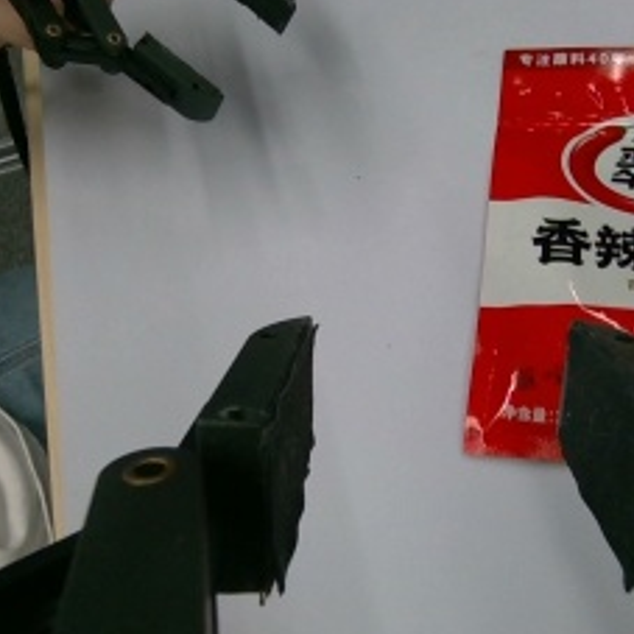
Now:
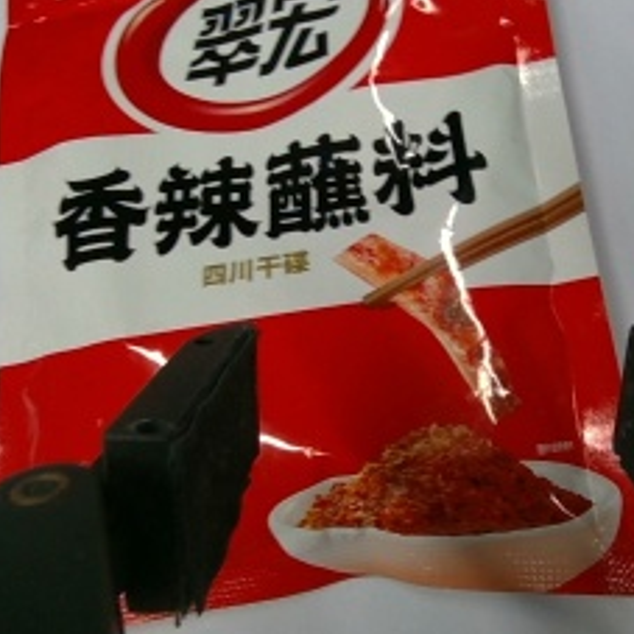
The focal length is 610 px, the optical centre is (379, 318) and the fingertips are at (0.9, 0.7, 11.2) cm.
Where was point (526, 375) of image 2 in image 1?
out of view
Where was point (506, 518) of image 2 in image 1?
out of view
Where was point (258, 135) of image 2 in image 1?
out of view
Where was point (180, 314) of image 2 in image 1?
[614, 300]
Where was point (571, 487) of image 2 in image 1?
out of view
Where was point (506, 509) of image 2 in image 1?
out of view
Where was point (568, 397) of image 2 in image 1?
out of view
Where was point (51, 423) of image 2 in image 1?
[521, 341]
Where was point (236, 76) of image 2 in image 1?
out of view
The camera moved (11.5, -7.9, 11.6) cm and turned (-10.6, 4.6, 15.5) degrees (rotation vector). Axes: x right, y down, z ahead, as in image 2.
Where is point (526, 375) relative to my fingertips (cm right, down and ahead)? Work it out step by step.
In image 1: out of view, so can't triangulate
Depth ≈ 13.3 cm
Right of the camera = (x − centre x) × depth ÷ focal length = (526 − 379) × 13.3 ÷ 610 = 3.2 cm
Down from the camera = (y − centre y) × depth ÷ focal length = (375 − 318) × 13.3 ÷ 610 = 1.2 cm
Offset = (right, down, depth) − fingertips = (3.2, 1.2, 13.3) − (0.9, 0.7, 11.2) = (2.3, 0.5, 2.1) cm
Would the fingertips close on that exact spot? no
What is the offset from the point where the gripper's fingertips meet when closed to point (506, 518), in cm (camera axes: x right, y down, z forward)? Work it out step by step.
In image 1: out of view, so can't triangulate
Depth ≈ 12.9 cm
Right of the camera = (x − centre x) × depth ÷ focal length = (506 − 379) × 12.9 ÷ 610 = 2.7 cm
Down from the camera = (y − centre y) × depth ÷ focal length = (518 − 318) × 12.9 ÷ 610 = 4.2 cm
Offset = (right, down, depth) − fingertips = (2.7, 4.2, 12.9) − (0.9, 0.7, 11.2) = (1.8, 3.5, 1.7) cm
Would the fingertips close on that exact spot? no
